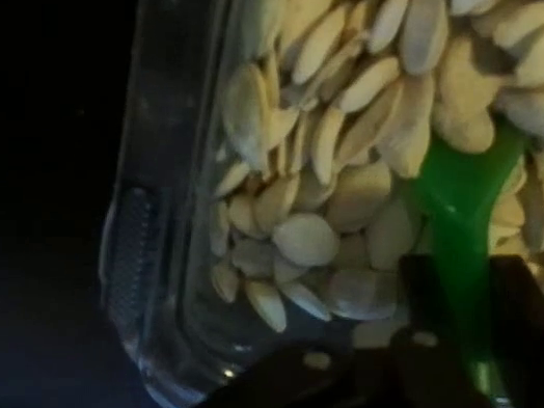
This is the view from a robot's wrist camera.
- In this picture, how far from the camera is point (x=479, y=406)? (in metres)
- 0.099 metres.
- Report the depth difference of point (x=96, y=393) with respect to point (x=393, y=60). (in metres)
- 0.119 metres.
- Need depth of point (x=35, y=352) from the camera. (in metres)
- 0.253 metres.
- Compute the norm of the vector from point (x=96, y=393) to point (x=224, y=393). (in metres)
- 0.168 metres.
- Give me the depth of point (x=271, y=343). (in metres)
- 0.188 metres.
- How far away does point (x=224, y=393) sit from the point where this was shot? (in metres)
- 0.112 metres.
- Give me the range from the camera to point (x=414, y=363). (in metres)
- 0.118 metres.
